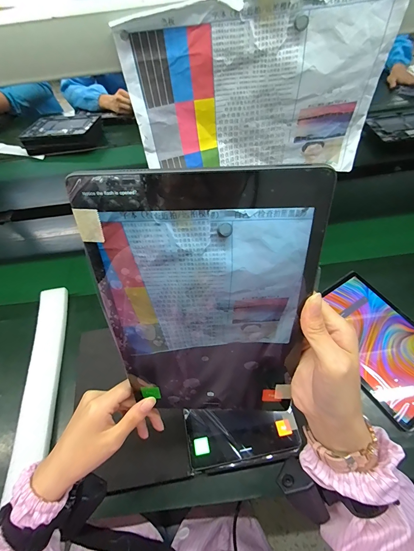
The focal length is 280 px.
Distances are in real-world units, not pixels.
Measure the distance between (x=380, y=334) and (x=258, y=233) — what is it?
489 millimetres

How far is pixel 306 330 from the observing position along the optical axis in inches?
8.71

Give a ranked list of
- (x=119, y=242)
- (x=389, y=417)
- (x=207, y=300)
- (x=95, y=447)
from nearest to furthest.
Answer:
(x=119, y=242), (x=207, y=300), (x=95, y=447), (x=389, y=417)

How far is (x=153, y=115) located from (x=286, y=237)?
10.30 inches

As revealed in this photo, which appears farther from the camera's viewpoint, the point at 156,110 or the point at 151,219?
the point at 156,110

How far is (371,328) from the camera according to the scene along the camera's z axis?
558 millimetres

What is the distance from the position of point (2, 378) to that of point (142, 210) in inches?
21.35

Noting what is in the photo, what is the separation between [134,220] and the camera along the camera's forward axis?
196 mm

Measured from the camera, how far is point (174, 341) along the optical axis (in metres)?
0.259

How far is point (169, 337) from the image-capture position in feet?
0.843

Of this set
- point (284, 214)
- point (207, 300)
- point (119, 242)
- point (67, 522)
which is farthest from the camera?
point (67, 522)

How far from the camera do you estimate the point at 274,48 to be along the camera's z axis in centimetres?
30.5

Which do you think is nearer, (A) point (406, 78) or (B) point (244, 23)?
(B) point (244, 23)

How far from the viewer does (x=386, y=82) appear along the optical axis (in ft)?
3.688

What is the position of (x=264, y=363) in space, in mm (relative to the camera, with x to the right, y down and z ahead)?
(97, 149, 477)

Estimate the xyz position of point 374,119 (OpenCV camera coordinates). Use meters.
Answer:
(0.566, -0.527, 0.959)

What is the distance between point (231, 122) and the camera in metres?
0.373

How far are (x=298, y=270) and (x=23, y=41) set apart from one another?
0.356m

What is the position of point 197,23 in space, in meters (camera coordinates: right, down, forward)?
(-0.009, -0.251, 0.285)

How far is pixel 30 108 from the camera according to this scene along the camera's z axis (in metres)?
1.328

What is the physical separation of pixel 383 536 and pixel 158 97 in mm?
504

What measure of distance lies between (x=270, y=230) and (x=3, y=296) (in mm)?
757
